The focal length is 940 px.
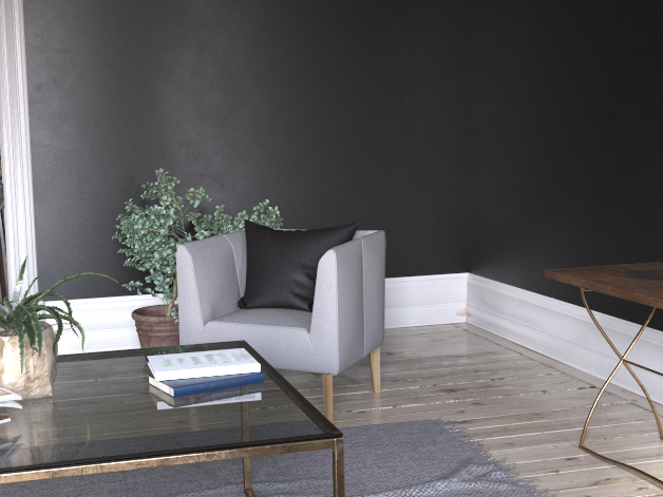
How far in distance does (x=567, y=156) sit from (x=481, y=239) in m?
1.14

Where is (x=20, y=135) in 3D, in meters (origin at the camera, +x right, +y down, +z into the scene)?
(-1.82, -0.66, 5.34)

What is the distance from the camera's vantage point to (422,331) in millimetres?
6063

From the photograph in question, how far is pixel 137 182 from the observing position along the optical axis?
5.61 meters

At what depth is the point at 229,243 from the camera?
4543 mm

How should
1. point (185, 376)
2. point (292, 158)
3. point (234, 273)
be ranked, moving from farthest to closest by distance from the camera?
point (292, 158) > point (234, 273) > point (185, 376)

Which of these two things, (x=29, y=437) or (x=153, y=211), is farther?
(x=153, y=211)

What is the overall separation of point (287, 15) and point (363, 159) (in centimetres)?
103

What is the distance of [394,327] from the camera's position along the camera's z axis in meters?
6.18

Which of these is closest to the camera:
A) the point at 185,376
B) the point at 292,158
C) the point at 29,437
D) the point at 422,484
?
the point at 29,437

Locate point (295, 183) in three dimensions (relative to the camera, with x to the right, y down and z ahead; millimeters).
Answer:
(-232, -414, 5915)

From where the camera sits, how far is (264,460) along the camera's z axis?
3.71 metres

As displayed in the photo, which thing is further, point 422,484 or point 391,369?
point 391,369

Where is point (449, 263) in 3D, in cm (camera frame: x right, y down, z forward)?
(77, 10, 630)

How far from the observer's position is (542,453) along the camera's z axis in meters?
3.81

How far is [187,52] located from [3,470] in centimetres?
395

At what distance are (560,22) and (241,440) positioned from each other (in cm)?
362

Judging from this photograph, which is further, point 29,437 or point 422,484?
point 422,484

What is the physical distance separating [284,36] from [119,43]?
3.35 feet

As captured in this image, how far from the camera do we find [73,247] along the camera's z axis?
18.2 feet

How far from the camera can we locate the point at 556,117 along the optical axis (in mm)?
5203

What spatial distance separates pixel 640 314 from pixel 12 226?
137 inches

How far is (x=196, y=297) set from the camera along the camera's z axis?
423 centimetres
